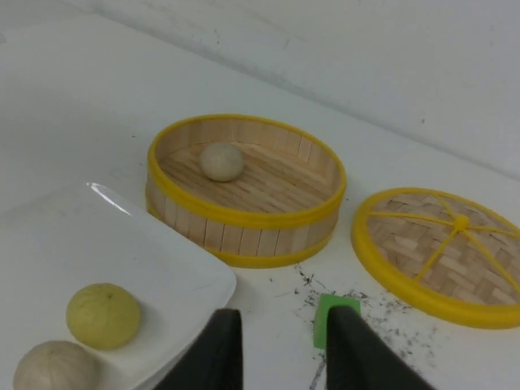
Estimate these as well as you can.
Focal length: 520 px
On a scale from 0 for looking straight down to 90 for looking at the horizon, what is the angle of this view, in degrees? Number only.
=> 57
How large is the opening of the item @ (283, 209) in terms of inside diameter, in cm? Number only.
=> 21
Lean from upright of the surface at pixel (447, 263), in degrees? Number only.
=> 78
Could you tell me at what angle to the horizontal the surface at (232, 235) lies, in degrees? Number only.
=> 88
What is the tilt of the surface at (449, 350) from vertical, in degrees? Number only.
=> 90
